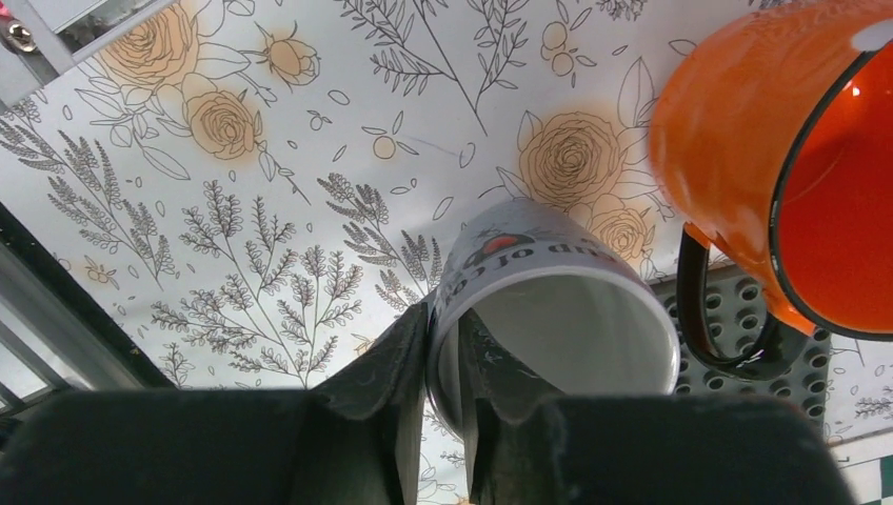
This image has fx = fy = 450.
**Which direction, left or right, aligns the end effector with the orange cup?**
right

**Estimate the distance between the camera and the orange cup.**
4.2 inches

